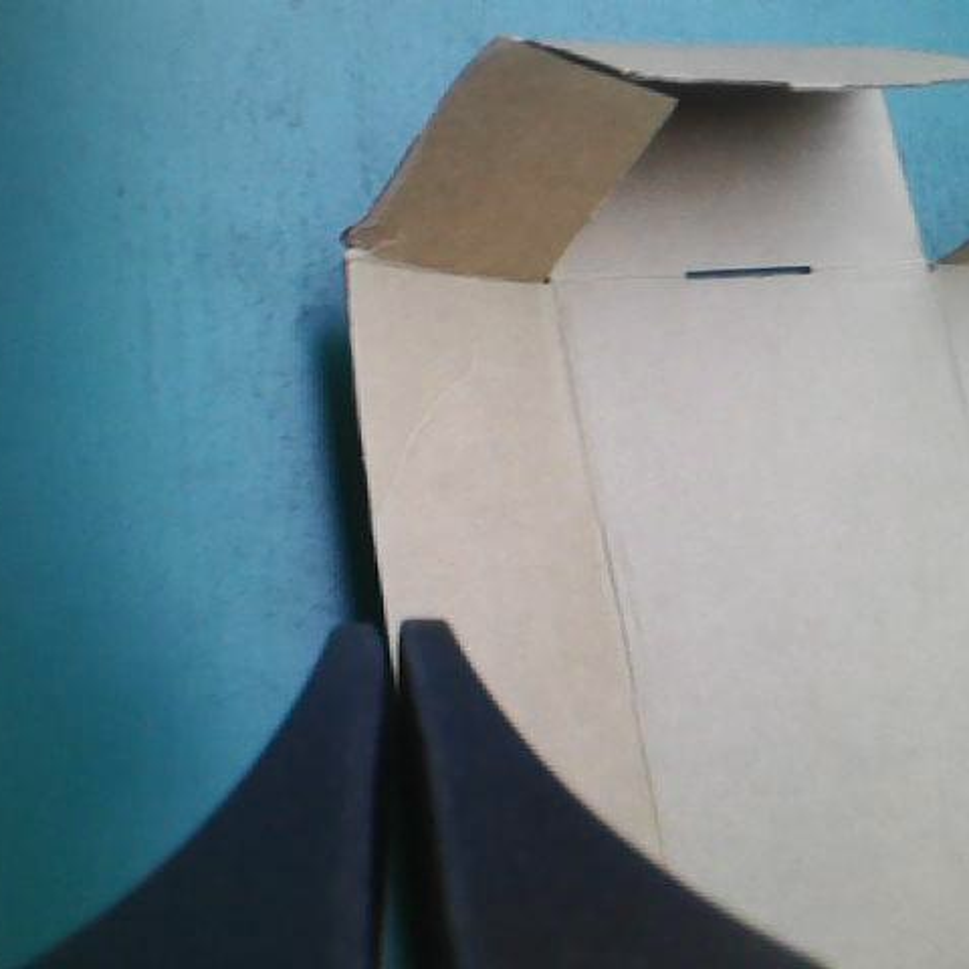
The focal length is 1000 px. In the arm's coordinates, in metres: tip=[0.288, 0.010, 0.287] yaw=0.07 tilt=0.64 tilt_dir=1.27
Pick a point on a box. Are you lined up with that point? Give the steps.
Box: at (701, 443)
Spot straight below the gripper: (211, 684)
Gap right in the picture ≈ 0.193 m
Gap up in the picture ≈ 0.089 m
Picture right, in the arm's axes = (cos(yaw), sin(yaw)) = (cos(0.07), sin(0.07)) = (0.998, 0.070)
Picture up, in the arm's axes = (-sin(yaw), cos(yaw)) = (-0.070, 0.998)
Move = gap right · picture right + gap up · picture up = 0.193 · (0.998, 0.070) + 0.089 · (-0.070, 0.998) = (0.186, 0.102) m
New position = tip + move = (0.288, 0.010) + (0.186, 0.102) = (0.474, 0.112) m
Length of the move = √(0.186² + 0.102²) = 0.212 m
Lined up (within 0.02 m)? 0.212 ≥ 0.02, so no
